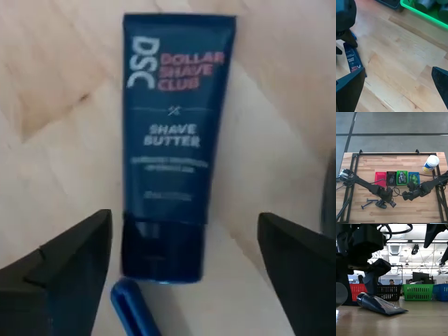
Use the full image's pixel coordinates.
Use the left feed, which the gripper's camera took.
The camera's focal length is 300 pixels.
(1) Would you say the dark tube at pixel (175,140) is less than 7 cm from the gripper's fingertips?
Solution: yes
